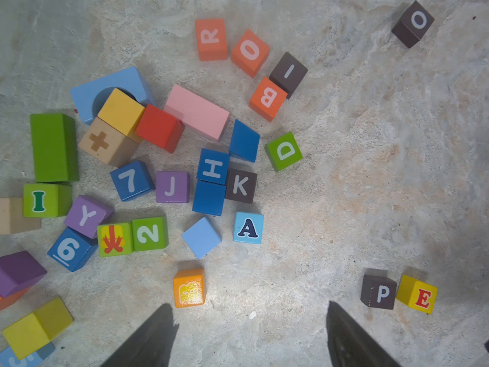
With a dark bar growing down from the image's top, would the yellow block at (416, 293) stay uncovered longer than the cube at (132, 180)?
yes
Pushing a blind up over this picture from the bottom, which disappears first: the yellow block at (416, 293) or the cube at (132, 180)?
the yellow block
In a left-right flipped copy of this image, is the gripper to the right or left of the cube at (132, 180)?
left
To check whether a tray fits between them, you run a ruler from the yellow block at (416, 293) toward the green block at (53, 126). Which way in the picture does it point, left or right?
left
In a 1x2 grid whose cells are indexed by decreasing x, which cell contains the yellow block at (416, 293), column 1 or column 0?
column 0
